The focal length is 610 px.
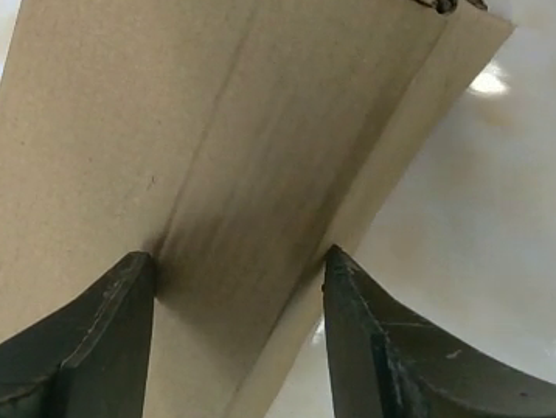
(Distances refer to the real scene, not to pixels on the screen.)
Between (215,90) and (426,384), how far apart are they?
79 mm

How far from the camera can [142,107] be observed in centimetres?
13.9

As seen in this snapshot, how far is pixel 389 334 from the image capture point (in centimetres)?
9.4

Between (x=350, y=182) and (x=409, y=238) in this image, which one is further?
(x=409, y=238)

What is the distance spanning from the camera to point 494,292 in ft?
0.534

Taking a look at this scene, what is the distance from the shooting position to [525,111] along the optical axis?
0.488ft

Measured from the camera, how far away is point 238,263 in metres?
0.139

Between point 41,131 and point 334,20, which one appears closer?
point 334,20

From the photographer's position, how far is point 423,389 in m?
0.070

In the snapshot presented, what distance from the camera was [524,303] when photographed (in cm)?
16.1

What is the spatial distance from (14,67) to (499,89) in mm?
123

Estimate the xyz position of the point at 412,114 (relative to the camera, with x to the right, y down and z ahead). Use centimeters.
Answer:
(2.8, -2.0, 12.9)

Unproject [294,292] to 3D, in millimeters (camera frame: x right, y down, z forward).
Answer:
(3, 19, 138)

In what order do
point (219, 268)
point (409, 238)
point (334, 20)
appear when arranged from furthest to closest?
1. point (409, 238)
2. point (219, 268)
3. point (334, 20)

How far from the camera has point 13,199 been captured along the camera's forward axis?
6.52 inches

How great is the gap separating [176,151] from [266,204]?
2.5 cm

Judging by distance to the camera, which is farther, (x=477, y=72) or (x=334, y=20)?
(x=477, y=72)

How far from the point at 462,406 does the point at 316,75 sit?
0.251 feet

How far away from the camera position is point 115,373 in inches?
3.95

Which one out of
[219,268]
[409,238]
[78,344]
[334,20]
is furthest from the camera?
[409,238]

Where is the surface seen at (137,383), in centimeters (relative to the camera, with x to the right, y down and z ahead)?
(-2.8, 3.5, 12.0)

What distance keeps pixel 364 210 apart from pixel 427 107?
0.095 ft

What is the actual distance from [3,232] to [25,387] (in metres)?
0.117
